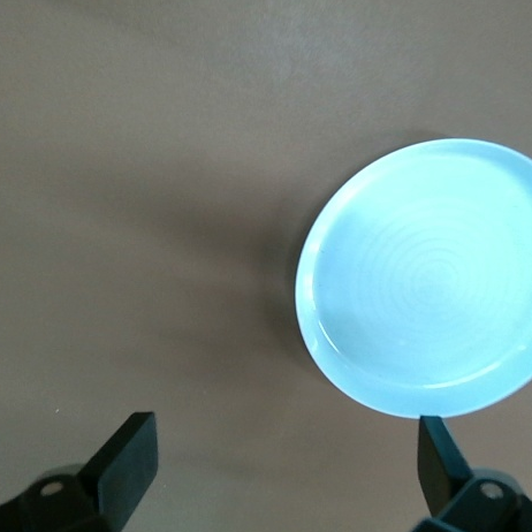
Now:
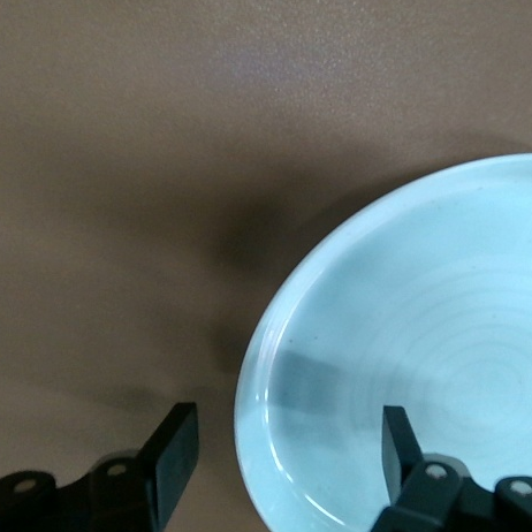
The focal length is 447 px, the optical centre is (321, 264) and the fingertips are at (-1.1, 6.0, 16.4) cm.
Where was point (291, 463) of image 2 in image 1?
[328, 335]
